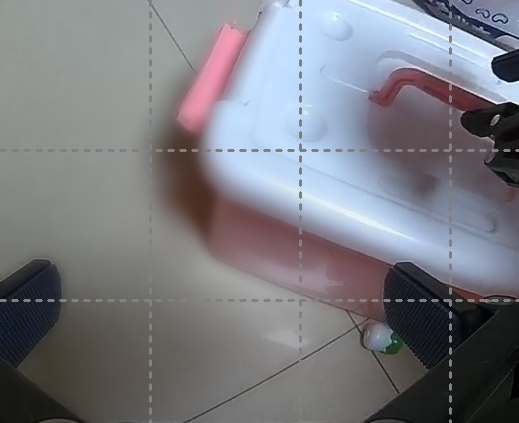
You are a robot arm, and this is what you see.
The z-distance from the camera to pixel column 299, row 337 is 17.1 in.
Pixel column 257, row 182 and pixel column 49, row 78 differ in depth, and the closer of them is pixel column 257, row 182.
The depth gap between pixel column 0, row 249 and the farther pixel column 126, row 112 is 3.2 in.
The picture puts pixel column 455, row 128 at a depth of 13.7 in.
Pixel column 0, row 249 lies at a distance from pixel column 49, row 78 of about 6.7 in.
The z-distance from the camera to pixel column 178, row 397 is 15.4 in.
